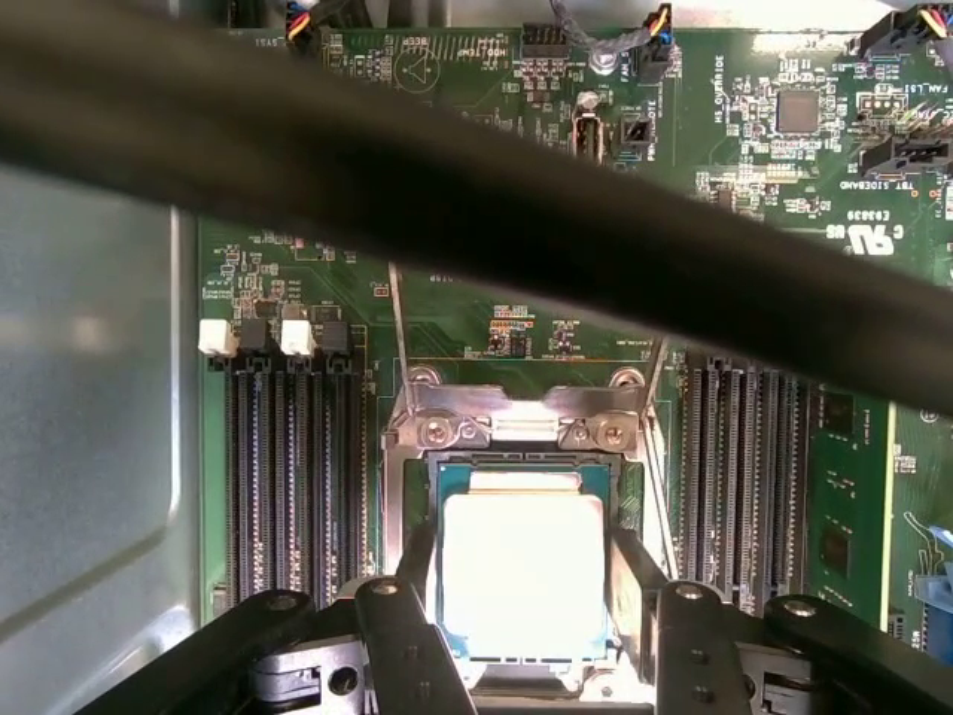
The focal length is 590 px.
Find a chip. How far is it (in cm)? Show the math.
Pixel: (798, 105)
Opposite edges: (798, 90), (798, 133)
Apparent span = 133 - 90 = 43 px
Physical span ≈ 1.1 cm
Distance from the camera = focal length × physical span / apparent span = 590 × 1.1 / 43 = 15.1 cm
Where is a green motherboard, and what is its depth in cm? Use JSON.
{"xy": [760, 119], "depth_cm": 15.6}
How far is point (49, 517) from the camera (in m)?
0.11
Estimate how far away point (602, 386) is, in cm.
15.9
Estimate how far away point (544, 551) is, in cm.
15.1
